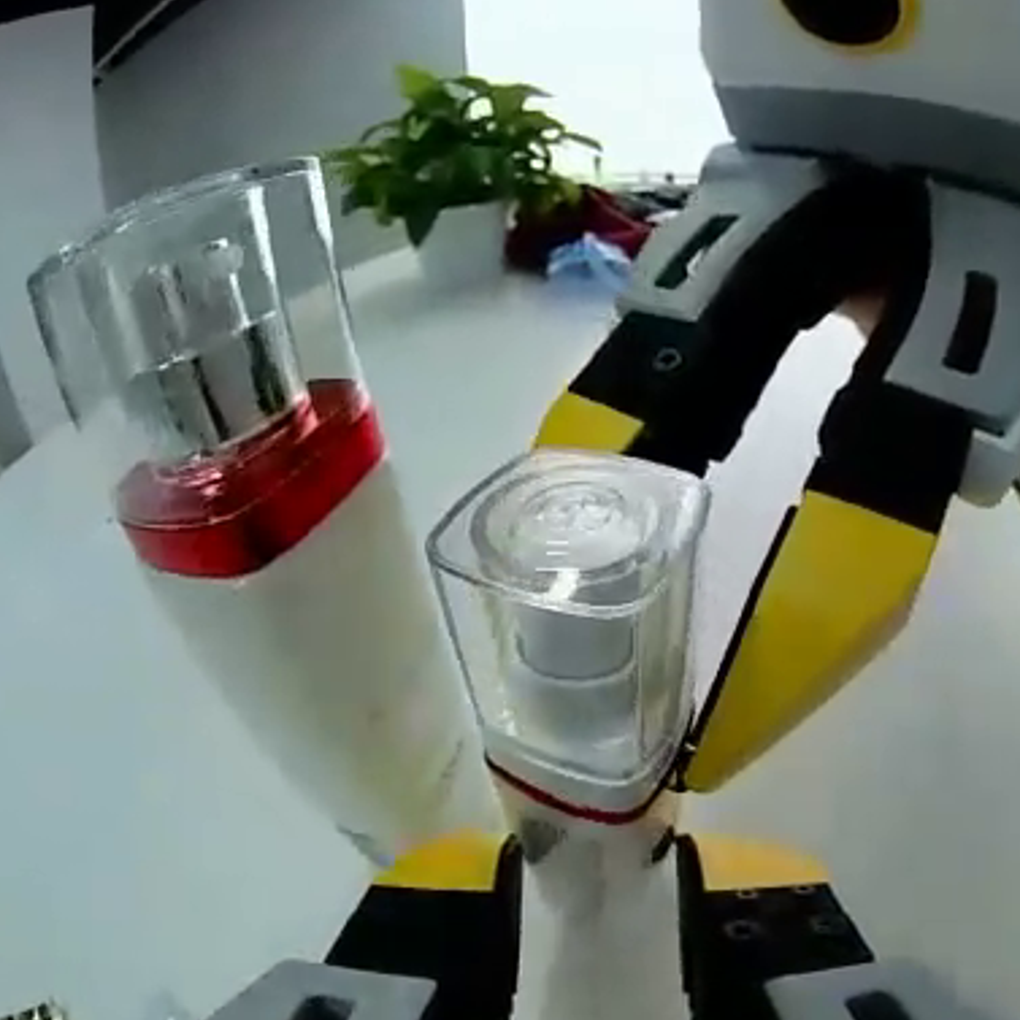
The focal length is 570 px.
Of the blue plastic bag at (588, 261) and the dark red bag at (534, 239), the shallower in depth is the blue plastic bag.
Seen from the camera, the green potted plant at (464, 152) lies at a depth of 0.56 meters.
